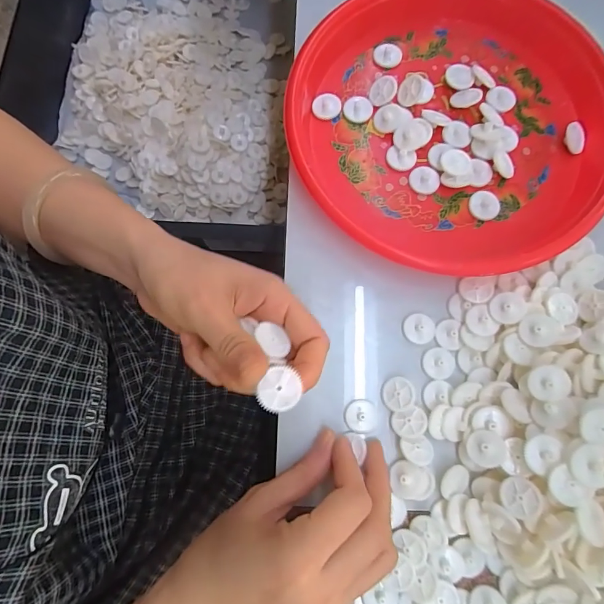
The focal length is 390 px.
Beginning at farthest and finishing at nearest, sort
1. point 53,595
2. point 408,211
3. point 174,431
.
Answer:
point 174,431 → point 408,211 → point 53,595

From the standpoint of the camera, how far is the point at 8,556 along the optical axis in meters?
0.176

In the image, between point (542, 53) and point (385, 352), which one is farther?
point (542, 53)

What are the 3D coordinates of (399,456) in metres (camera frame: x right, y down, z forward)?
(0.063, 0.099, 0.251)

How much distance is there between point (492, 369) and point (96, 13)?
0.705 m

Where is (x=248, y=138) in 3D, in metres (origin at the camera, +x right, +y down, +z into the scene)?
(-0.066, -0.200, 0.476)

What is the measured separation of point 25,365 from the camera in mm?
196

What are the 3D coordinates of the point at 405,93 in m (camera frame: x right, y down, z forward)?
(0.078, -0.157, 0.294)

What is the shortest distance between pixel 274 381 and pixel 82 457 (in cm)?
12.8

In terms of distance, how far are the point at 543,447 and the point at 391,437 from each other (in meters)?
0.085

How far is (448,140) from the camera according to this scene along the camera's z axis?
0.295m

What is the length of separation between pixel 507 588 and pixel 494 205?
245 millimetres

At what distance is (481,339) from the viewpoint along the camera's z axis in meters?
0.260

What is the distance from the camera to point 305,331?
21.6 centimetres

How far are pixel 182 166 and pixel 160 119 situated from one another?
0.066 metres

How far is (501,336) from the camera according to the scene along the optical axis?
25.6cm

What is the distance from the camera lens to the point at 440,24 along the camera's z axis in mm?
314

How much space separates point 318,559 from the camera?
0.184 metres

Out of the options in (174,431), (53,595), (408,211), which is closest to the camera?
(53,595)

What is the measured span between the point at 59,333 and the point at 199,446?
0.565 feet

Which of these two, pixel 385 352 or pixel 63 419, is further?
pixel 385 352

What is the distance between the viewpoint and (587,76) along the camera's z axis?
28.5 centimetres

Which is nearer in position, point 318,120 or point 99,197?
point 99,197
